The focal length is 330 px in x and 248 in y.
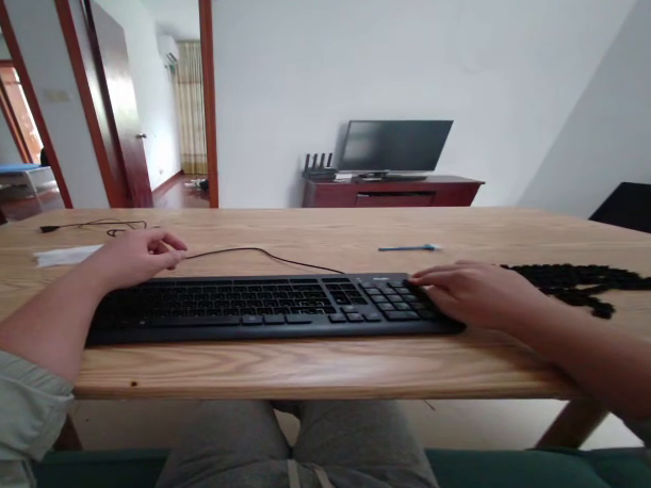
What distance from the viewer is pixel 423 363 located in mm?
322

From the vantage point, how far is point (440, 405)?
1108 mm

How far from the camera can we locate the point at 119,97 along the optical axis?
2.478 meters

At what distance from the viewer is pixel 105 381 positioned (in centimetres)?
22.6

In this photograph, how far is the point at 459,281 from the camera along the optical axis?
38.8cm

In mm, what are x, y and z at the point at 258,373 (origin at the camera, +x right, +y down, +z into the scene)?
(-58, 153, 271)

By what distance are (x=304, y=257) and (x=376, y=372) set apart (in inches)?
12.05

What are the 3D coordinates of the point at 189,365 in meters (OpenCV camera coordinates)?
(-0.122, 0.146, 0.264)

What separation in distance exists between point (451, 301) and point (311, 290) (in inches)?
5.83

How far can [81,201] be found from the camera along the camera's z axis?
243.7cm

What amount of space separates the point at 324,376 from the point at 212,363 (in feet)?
0.336

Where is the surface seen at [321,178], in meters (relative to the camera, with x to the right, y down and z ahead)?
(-0.068, -0.591, 2.562)

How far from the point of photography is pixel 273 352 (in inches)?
11.95

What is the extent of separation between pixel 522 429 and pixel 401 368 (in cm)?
104.0

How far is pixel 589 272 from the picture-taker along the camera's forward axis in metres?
0.610

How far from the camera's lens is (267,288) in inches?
15.87
